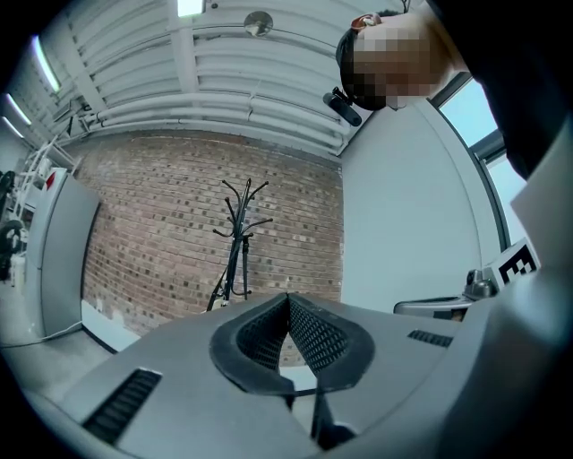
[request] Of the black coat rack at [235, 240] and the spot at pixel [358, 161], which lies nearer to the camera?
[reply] black coat rack at [235, 240]
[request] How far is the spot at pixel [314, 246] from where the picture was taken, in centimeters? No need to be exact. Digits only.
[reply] 119
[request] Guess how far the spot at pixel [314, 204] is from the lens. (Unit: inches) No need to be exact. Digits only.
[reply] 51
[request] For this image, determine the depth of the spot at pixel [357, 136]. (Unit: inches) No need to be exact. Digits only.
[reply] 52
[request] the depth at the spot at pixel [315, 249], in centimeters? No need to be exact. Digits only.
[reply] 119
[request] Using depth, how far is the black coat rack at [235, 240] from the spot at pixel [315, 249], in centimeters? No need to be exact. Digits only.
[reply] 72
